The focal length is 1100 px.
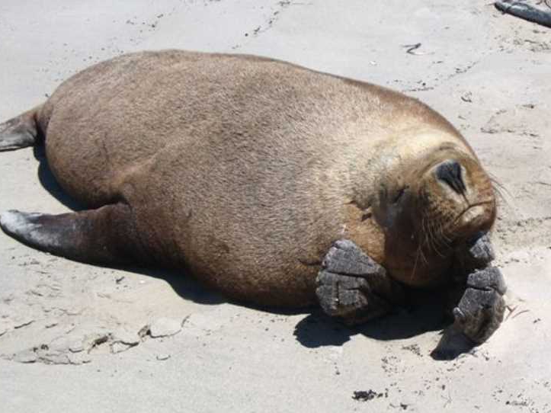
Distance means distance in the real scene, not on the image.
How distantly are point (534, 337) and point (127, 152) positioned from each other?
252 cm

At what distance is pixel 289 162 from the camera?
514 cm

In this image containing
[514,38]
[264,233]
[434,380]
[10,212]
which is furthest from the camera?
[514,38]

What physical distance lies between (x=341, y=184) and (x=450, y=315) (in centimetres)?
76

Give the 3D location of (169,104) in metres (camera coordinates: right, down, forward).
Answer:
(-0.57, -0.55, 5.91)

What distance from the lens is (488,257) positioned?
173 inches

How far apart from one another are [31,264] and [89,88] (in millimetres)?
1429

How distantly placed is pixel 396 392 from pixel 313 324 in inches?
27.7

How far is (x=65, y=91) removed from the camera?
6880 millimetres

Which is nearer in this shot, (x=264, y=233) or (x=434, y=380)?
(x=434, y=380)

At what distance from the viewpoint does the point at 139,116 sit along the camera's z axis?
602 cm

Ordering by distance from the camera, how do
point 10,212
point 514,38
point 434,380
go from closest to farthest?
1. point 434,380
2. point 10,212
3. point 514,38

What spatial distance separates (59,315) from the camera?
16.8ft

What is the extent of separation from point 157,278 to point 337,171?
3.74 ft

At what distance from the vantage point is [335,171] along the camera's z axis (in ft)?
16.3

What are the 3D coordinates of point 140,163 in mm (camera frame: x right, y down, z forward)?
(-706, -226, 5767)

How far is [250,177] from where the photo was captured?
17.1 ft

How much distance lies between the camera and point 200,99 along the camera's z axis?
19.0 ft

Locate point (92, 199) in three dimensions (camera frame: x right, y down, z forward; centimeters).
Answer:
(-102, -4, 614)

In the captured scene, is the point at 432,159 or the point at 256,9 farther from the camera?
the point at 256,9

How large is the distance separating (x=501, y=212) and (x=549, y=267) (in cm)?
58

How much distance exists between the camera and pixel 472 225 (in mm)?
4370

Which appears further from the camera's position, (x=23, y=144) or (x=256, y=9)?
(x=256, y=9)
